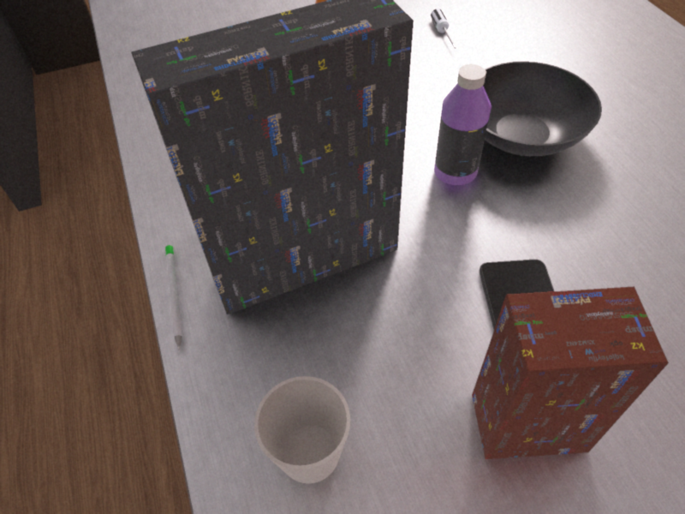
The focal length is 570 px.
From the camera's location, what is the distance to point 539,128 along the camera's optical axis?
2.592 ft

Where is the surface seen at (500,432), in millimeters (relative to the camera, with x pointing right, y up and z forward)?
(129, -143, 468)

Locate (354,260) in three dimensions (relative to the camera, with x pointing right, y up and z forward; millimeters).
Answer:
(13, -4, 650)

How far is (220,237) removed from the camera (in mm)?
532

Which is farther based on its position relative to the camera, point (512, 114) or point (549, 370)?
point (512, 114)

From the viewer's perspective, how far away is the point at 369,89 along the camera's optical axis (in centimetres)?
47.7

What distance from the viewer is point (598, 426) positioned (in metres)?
0.469

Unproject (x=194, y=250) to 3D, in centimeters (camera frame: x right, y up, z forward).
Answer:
(-17.6, 0.8, 68.2)

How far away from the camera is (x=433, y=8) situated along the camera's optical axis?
998 mm

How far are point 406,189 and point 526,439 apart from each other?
352mm

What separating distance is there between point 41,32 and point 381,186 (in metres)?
1.887

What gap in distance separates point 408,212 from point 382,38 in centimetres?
29.2

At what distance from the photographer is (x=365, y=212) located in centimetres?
59.5

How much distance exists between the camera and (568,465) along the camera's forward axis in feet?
1.690

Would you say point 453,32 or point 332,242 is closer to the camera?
point 332,242

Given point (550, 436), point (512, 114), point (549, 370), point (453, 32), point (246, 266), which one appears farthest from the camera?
point (453, 32)

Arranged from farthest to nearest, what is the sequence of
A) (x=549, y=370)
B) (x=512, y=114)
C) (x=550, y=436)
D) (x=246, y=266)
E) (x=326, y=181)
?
(x=512, y=114) → (x=246, y=266) → (x=326, y=181) → (x=550, y=436) → (x=549, y=370)

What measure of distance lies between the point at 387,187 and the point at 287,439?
0.264 m

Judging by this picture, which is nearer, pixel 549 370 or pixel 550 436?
pixel 549 370

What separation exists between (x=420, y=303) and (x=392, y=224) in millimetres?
92

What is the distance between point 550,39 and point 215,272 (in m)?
0.692

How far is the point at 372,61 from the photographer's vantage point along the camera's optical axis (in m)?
0.457

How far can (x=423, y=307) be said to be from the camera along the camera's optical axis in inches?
24.50
